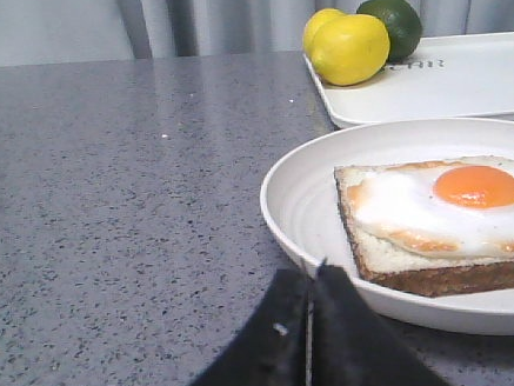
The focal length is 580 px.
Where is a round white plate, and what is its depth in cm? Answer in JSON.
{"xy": [299, 195], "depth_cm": 31.8}
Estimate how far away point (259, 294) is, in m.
0.256
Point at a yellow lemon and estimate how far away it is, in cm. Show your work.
Location: (351, 44)
Endpoints: (312, 64), (387, 34)
Apparent span = √((387 − 312)² + (64 − 34)²) = 81 px
Actual span ≈ 7.7 cm
Distance = focal length × actual span ÷ apparent span = 580 × 7.7 ÷ 81 = 55.1 cm
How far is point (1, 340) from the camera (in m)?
0.238
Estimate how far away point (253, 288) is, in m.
0.261
